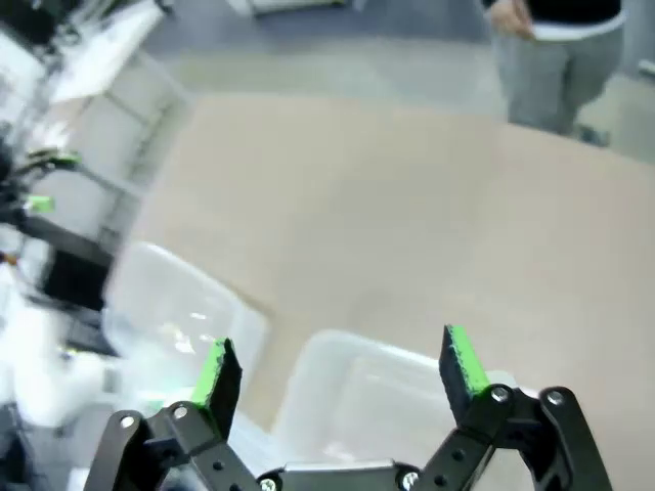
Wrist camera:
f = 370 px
- Which of the basket seen at (358, 357) or point (381, 94) is the shorter distance from the camera? Tell me briefly.
- The basket seen at (358, 357), by the look of it.
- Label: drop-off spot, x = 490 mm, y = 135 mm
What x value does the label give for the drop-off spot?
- The label gives an x value of 490 mm.
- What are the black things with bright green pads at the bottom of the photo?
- They are the fingers of a robot gripper.
- What distance separates the basket seen at (358, 357) from point (149, 450)? Report lengths in metres. Answer in a sentence.
- The distance is about 0.44 m.
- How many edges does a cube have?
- A cube has twelve edges.
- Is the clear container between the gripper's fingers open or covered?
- Open at the top
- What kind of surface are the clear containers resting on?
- They are on a light tan tabletop.
